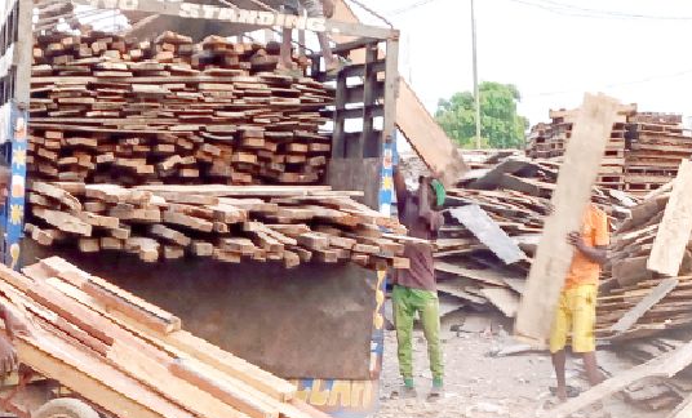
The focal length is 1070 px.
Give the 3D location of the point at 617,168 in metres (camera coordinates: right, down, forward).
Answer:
(3.78, -0.57, 14.78)

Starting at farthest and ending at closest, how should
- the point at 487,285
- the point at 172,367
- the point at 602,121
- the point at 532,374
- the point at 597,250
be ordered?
the point at 487,285
the point at 532,374
the point at 597,250
the point at 602,121
the point at 172,367

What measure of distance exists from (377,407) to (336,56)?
2.83 meters

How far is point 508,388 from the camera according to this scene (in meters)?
9.45

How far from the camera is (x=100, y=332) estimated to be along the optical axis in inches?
228

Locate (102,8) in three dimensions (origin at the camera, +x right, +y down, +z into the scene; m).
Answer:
(-1.67, -1.37, 7.35)

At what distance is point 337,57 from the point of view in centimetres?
864

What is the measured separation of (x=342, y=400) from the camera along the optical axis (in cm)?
785

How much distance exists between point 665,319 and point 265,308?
3.84m

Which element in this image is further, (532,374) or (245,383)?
(532,374)

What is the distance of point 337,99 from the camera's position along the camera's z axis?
879 cm

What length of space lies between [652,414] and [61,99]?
5068 millimetres

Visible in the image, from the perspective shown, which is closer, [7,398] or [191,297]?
[7,398]

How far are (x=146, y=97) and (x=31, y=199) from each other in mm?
1292

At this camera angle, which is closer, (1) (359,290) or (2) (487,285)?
(1) (359,290)

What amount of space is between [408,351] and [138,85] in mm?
3223

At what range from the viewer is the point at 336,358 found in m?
7.85

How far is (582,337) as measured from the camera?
8.47 m

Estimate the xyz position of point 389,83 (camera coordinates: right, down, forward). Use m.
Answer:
(0.32, -0.93, 7.91)

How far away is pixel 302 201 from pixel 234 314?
0.96m

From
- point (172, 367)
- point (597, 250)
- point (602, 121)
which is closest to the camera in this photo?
point (172, 367)

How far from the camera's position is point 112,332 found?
583cm

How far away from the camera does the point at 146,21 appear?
31.3 ft
